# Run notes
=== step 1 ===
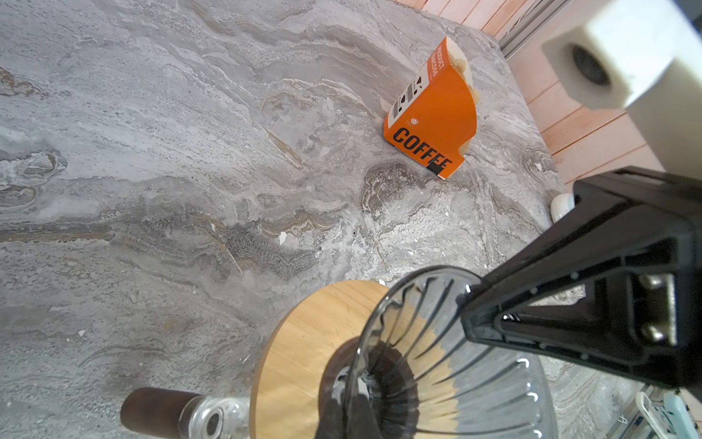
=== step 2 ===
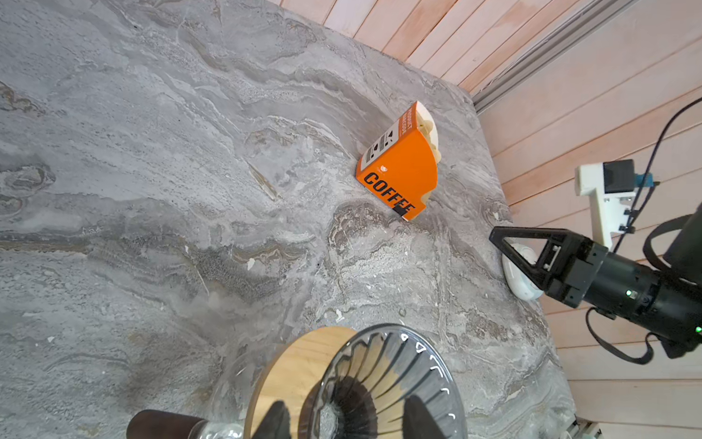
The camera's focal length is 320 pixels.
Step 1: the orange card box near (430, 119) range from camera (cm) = 39.2
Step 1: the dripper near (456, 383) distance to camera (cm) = 15.8
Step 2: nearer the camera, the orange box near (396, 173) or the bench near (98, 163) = bench
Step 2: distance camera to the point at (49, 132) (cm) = 26.7
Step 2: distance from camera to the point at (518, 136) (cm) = 78.1
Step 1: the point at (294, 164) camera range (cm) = 34.3
